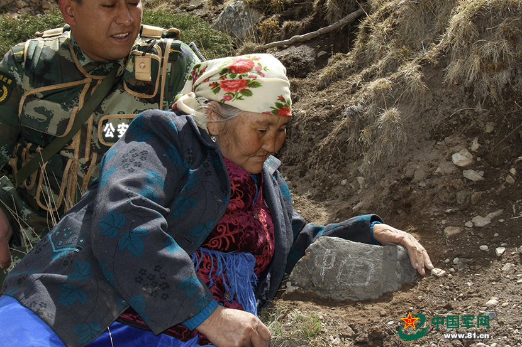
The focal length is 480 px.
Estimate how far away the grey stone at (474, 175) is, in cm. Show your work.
Edge pixels: (462, 174), (483, 177)
Physical size ~ 13.4 cm
Size in pixels = sqrt((483 - 462)**2 + (177 - 174)**2) = 21 px
Distance from the camera = focal length * physical size / size in pixels = 480 * 13.4 / 21 = 306.3 cm
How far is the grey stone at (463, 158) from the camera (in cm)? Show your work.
Edge pixels: (453, 163), (470, 153)
Physical size ~ 12.7 cm
Size in pixels = sqrt((470 - 453)**2 + (163 - 153)**2) = 20 px
Distance from the camera = focal length * physical size / size in pixels = 480 * 12.7 / 20 = 304.8 cm
